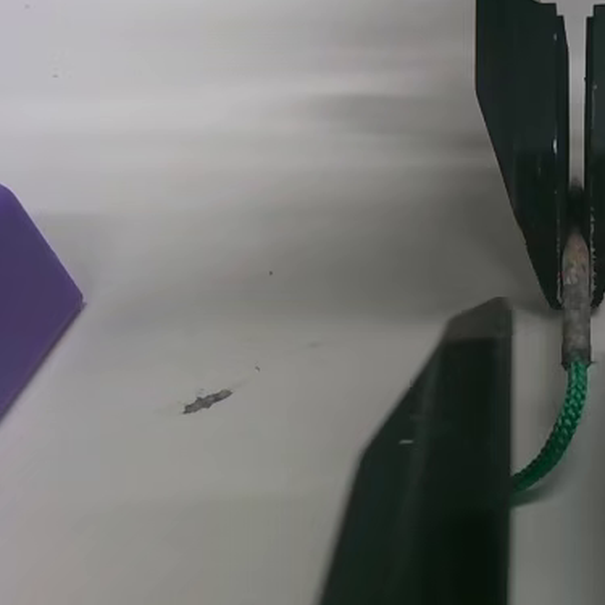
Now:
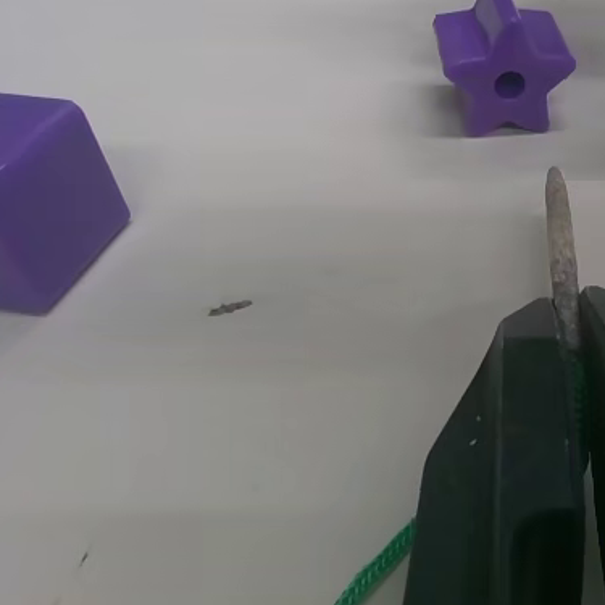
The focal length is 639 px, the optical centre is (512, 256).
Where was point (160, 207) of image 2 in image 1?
[117, 282]
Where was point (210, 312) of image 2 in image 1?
[185, 408]
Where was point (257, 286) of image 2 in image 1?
[235, 371]
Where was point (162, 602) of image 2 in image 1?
out of view
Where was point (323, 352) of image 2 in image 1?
[319, 447]
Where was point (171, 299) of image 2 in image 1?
[139, 396]
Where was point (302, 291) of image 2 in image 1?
[287, 372]
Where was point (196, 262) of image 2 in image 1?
[163, 347]
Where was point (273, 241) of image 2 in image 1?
[248, 313]
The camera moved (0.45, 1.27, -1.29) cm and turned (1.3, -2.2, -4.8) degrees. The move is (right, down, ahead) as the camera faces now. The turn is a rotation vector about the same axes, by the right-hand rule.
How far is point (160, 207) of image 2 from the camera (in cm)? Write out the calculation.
Same point in image 1: (117, 282)
Lens distortion: too large to triangulate
Depth by eye ≈ 14.2 cm
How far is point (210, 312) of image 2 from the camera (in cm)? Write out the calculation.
Same point in image 1: (185, 408)
Lens distortion: small
Without the rotation = (185, 408) rotated by (-1.3, 2.2, 4.8) degrees = (202, 394)
Disparity in y = 394 − 312 = 82 px
Pixels from centre = 394 − 256 = 138 px
Depth = (focal length × move down − pixels from centre × move ahead) / disparity = (639 × 1.27 − 138 × (-1.29)) / 82 = (811.53 − (-178.02)) / 82 = 989.55 / 82 = 12.1 cm
